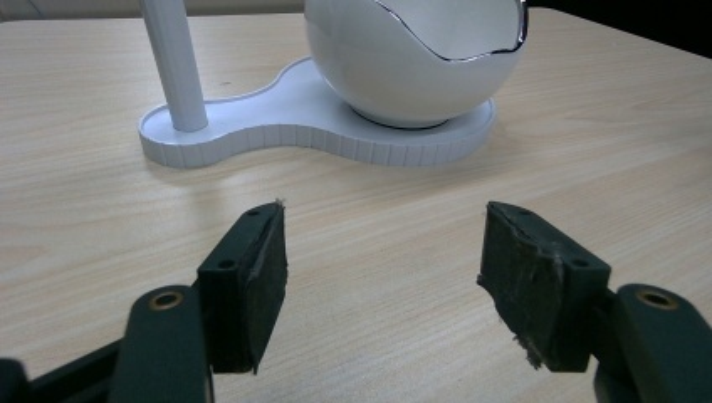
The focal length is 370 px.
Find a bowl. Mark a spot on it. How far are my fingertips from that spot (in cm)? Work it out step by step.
Where the fingertips would meet: pixel (386, 225), depth ≈ 11.4 cm
Bowl: pixel (417, 57), depth ≈ 17.9 cm
Ahead = object depth − fingertip depth = 17.9 − 11.4 = 6.5 cm
Right of the fingertips ≈ 2.1 cm
Down from the fingertips ≈ -7.8 cm
Straight-line distance = √(ahead² + right² + down²) = √(6.5² + 2.1² + (-7.8)²) = 10.4 cm
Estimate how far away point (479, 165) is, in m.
0.238
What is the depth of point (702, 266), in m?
0.185
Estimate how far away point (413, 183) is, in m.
0.216
